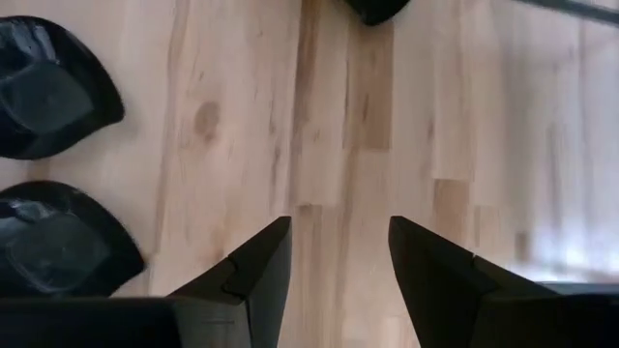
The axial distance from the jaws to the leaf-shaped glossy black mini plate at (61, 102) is 122 millimetres.
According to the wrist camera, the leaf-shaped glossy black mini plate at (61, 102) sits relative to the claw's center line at 26 millimetres up.
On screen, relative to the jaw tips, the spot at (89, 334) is lower.
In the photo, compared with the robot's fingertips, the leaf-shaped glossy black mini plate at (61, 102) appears higher.
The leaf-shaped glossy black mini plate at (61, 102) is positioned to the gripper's left.
